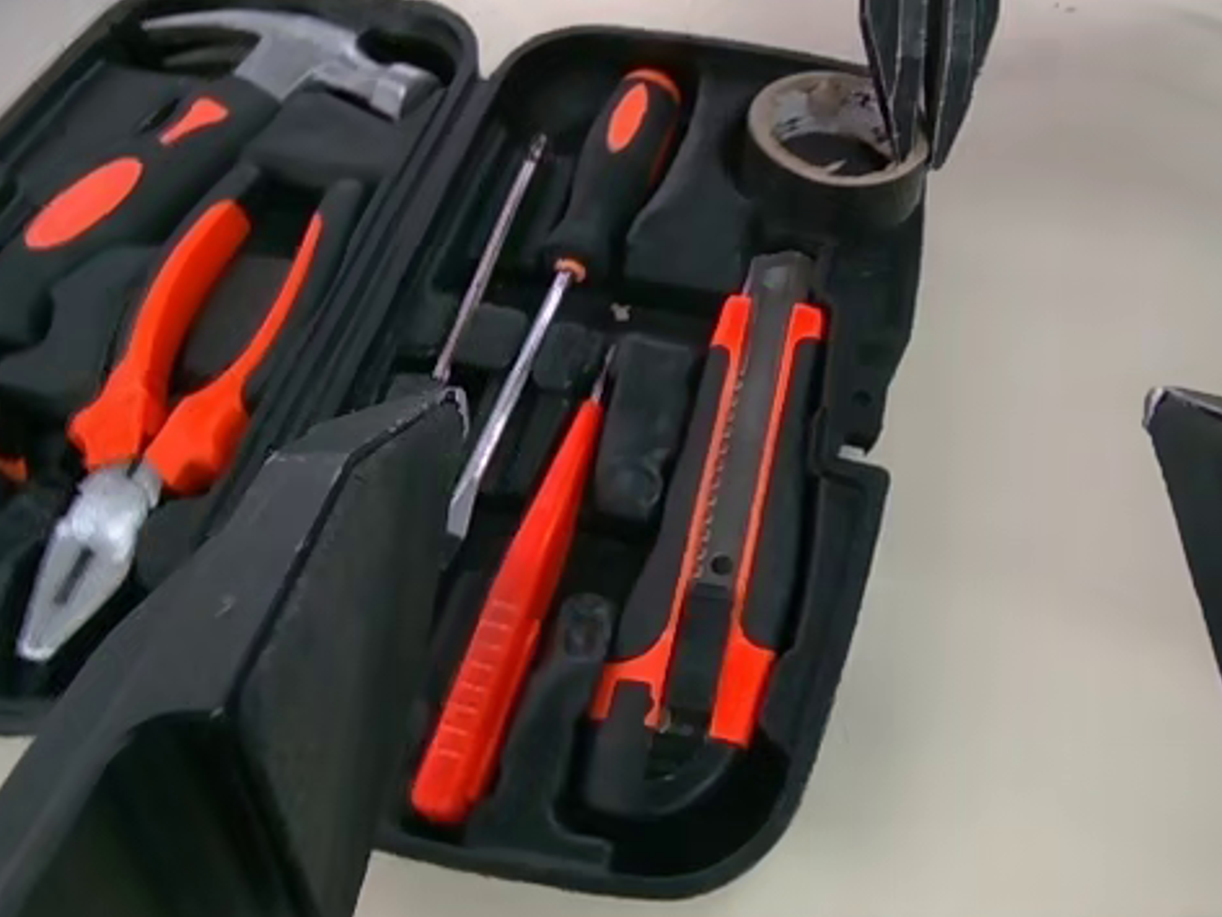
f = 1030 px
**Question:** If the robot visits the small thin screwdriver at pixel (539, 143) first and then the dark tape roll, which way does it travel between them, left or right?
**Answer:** right

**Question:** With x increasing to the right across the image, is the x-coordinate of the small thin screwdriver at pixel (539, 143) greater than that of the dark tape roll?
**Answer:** no

